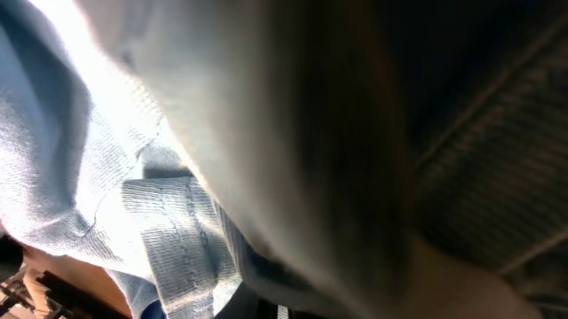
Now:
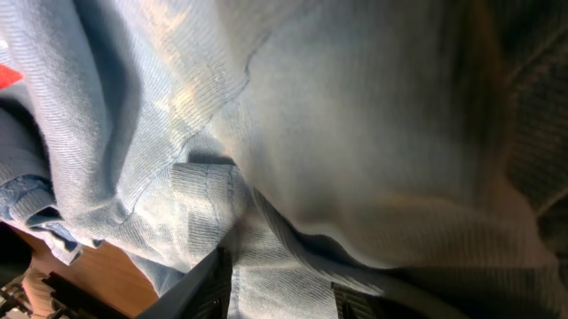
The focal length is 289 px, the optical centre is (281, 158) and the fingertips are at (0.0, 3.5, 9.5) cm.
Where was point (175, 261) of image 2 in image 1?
[145, 273]
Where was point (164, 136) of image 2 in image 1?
[118, 144]
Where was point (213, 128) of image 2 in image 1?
[166, 138]
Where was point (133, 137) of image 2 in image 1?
[84, 144]
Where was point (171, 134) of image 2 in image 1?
[125, 141]
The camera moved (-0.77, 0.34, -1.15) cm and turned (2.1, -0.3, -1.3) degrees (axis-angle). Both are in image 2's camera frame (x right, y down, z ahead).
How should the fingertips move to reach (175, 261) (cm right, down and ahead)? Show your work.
In image 1: (145, 273)
Lens distortion: small
Corrected for the turn = (145, 273) rotated by (-2.1, 0.3, 1.3) degrees = (142, 282)
Parallax in x = 142 - 175 = -33 px
Pixels from centre = 142 - 281 = -139 px
Depth = (focal length × move right - pixels from centre × move ahead) / parallax = (289 × (-0.77) - (-139) × (-1.15)) / (-33) = (-222.53 - 159.85) / (-33) = -382.38 / (-33) = 11.6 cm
Right of the camera = (x - centre x) × depth / focal length = (175 - 281) × 11.6 / 289 = -4.3 cm
Down from the camera = (y - centre y) × depth / focal length = (261 - 158) × 11.6 / 289 = 4.1 cm
Offset = (right, down, depth) - fingertips = (-4.3, 4.1, 11.6) - (0.0, 3.5, 9.5) = (-4.3, 0.6, 2.1) cm
Is that point where the fingertips would close? no
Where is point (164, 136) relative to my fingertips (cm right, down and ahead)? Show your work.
In image 1: (118, 144)
Lens distortion: small
Corrected for the turn = (118, 144) rotated by (-2.1, 0.3, 1.3) degrees = (120, 151)
Parallax in x = 120 - 164 = -44 px
Pixels from centre = 120 - 281 = -161 px
Depth = (focal length × move right - pixels from centre × move ahead) / parallax = (289 × (-0.77) - (-161) × (-1.15)) / (-44) = (-222.53 - 185.15) / (-44) = -407.68 / (-44) = 9.3 cm
Right of the camera = (x - centre x) × depth / focal length = (164 - 281) × 9.3 / 289 = -3.8 cm
Down from the camera = (y - centre y) × depth / focal length = (136 - 158) × 9.3 / 289 = -0.7 cm
Offset = (right, down, depth) - fingertips = (-3.8, -0.7, 9.3) - (0.0, 3.5, 9.5) = (-3.8, -4.2, -0.2) cm
Is that point where the fingertips would close? no
